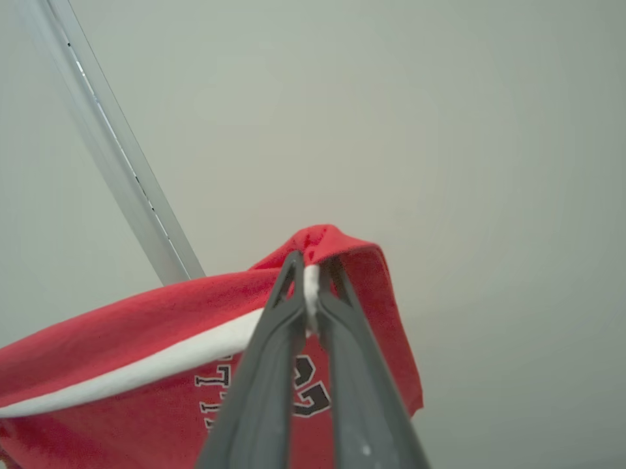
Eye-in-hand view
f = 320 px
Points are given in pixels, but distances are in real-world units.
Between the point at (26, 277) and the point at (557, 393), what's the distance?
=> Straight line: 91.3 cm.
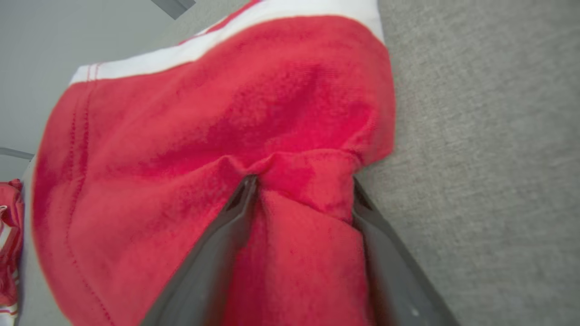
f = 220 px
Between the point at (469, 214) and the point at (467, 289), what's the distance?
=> Straight line: 2.3 cm.
